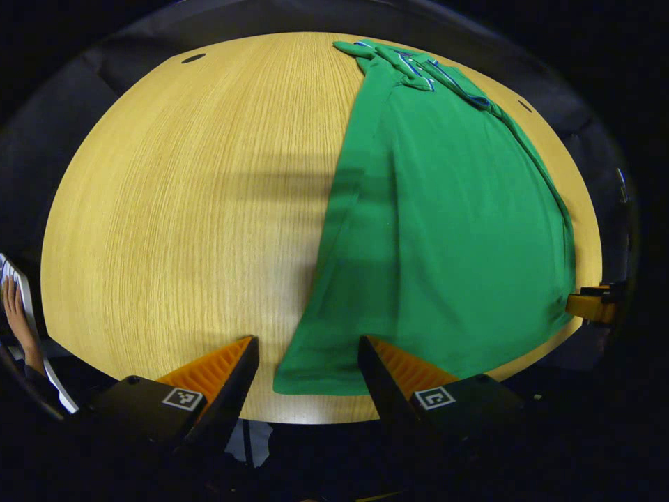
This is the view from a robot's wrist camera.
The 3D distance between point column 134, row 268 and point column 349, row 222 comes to 17.1 centimetres.
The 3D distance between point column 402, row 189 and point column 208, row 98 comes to 22.2 centimetres.
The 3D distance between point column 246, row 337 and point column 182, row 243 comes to 8.6 centimetres.
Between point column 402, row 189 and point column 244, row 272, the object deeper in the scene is point column 402, row 189.
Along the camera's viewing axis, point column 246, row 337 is 12.6 centimetres out.
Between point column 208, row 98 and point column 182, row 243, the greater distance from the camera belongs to point column 208, row 98.
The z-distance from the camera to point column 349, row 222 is 14.6 centimetres.
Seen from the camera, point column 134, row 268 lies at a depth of 12.2 centimetres.
